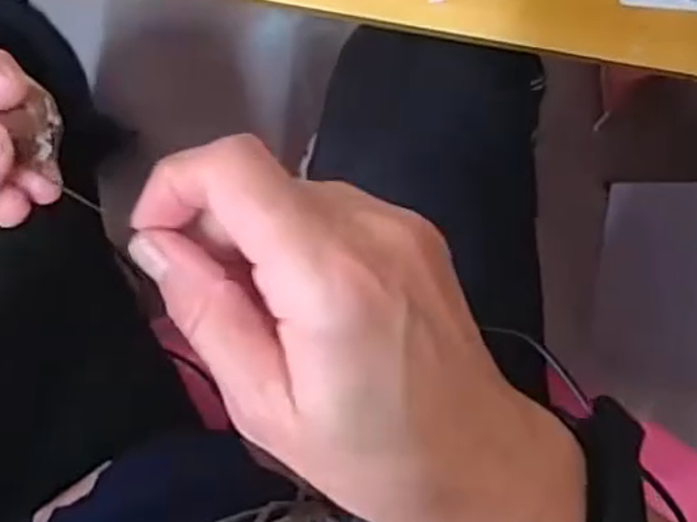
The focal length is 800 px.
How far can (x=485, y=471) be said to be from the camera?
8.89 inches

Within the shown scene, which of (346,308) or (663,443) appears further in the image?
(663,443)

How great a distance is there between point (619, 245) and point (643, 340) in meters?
0.13

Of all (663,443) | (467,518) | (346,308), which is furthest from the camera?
(663,443)

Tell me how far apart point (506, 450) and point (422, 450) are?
3.0 centimetres

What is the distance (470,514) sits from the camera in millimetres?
226

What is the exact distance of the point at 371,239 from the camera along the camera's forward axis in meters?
0.21

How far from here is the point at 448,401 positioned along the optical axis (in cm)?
22.0

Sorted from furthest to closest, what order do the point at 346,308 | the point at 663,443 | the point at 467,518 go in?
the point at 663,443 → the point at 467,518 → the point at 346,308

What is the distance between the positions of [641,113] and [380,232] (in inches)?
29.58

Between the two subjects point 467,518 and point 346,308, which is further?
point 467,518

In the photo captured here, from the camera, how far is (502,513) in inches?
9.00

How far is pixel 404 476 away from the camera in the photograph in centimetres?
21.4

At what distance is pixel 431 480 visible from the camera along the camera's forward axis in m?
0.22

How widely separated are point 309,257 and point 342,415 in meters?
0.04

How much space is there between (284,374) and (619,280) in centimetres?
69.2

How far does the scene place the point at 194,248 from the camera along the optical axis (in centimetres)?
22.4

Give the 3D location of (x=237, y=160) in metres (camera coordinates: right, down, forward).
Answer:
(-0.029, -0.026, 0.205)

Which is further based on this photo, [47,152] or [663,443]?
[663,443]

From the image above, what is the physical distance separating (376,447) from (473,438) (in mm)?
30

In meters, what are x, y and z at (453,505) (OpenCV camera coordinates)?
(0.028, 0.063, 0.223)

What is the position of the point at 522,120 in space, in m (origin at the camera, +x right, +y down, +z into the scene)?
(0.099, -0.082, 0.456)

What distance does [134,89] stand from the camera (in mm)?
857
